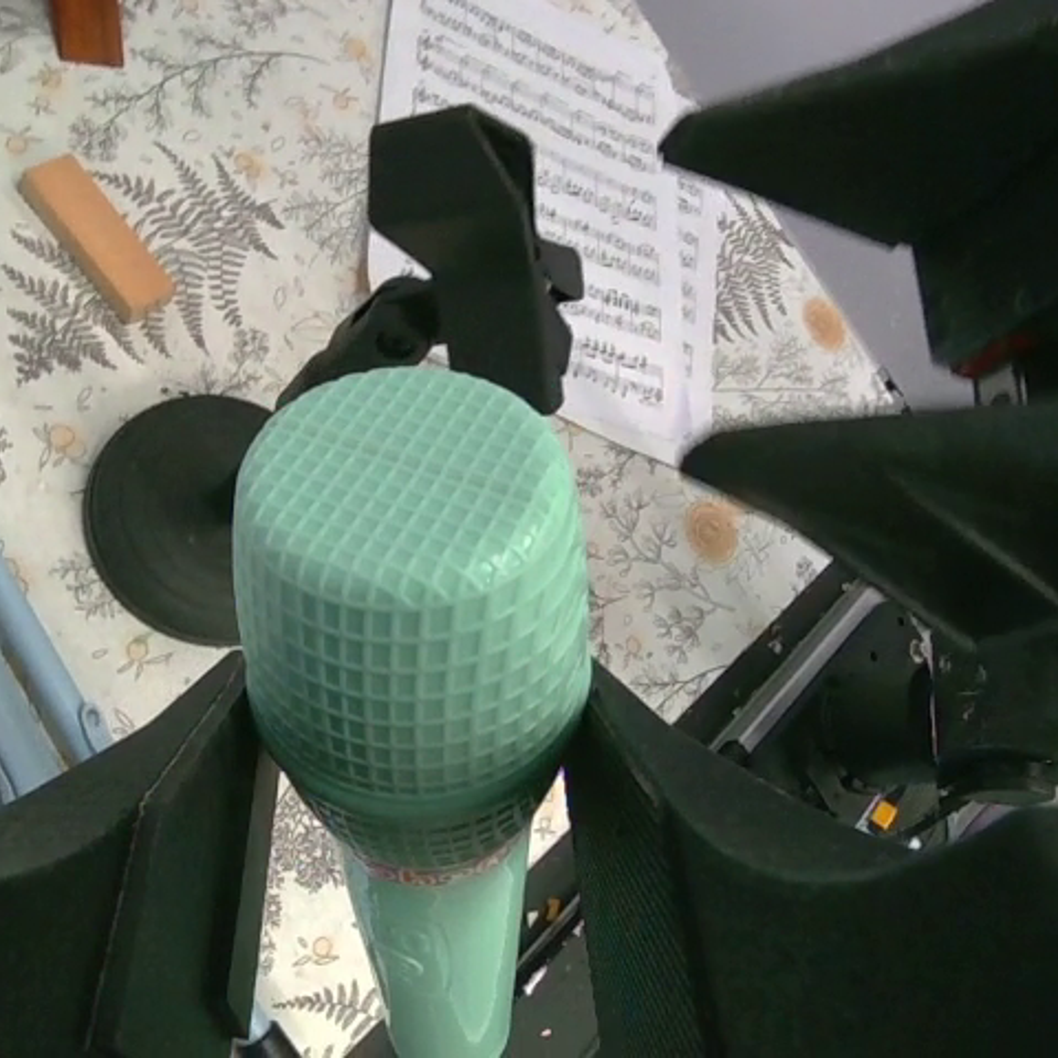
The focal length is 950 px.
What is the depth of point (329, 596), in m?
0.092
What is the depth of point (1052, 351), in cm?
21.1
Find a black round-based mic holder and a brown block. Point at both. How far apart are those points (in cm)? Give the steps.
Black round-based mic holder: at (164, 472), depth ~ 39.0 cm
Brown block: at (67, 199), depth ~ 40.7 cm
Gap in the image plane ~ 12.8 cm
Depth gap = 40.7 - 39.0 = 1.7 cm
Total distance = sqrt(gap in the image plane**2 + depth gap**2) = sqrt(12.8**2 + 1.7**2) = 12.9 cm
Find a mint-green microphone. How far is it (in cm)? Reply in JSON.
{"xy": [411, 574], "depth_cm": 9.1}
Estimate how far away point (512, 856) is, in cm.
14.5
